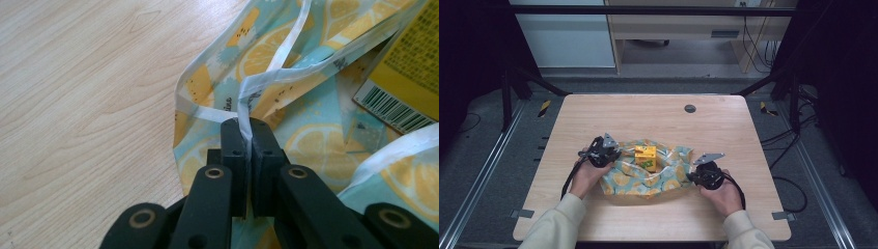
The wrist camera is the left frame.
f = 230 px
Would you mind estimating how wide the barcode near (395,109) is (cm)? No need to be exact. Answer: 1 cm
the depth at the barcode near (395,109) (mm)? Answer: 109 mm
